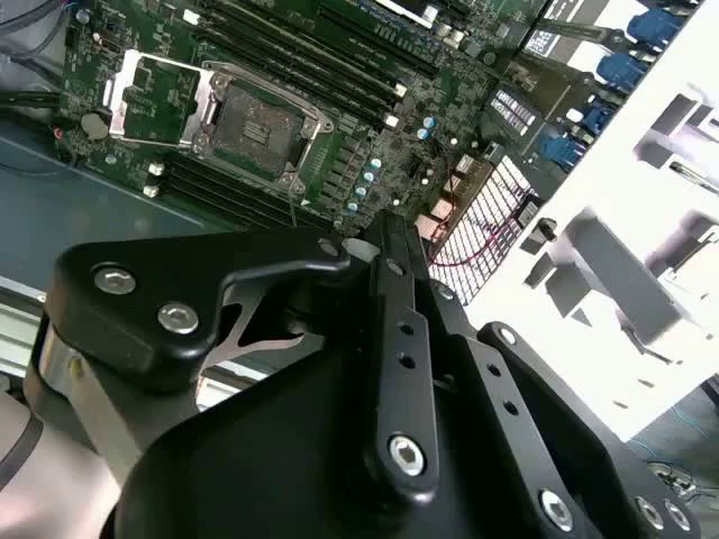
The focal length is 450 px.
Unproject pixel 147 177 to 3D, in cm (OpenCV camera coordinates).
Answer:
(-16.4, -7.0, 34.7)

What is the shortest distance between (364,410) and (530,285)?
34.0 centimetres

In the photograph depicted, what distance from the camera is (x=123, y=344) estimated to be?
2.63 inches

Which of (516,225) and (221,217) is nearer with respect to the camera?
(516,225)

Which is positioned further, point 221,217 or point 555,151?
point 221,217

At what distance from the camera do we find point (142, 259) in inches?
3.17

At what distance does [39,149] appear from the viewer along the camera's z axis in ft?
1.16

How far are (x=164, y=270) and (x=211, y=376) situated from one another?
20.5cm

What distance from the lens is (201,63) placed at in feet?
1.04

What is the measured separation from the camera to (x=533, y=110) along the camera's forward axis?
0.24 meters

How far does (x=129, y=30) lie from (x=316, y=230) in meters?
0.28

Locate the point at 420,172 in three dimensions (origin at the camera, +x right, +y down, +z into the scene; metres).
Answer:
(0.050, -0.074, 0.350)

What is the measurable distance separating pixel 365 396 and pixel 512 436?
26mm

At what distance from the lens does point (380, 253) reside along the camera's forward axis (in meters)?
0.12

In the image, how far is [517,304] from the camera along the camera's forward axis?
440 millimetres

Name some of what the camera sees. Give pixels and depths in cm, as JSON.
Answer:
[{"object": "socket", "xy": [253, 129], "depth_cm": 33.6}]

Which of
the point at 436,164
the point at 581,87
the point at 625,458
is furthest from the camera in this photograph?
the point at 436,164

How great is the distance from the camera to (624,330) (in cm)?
44.2
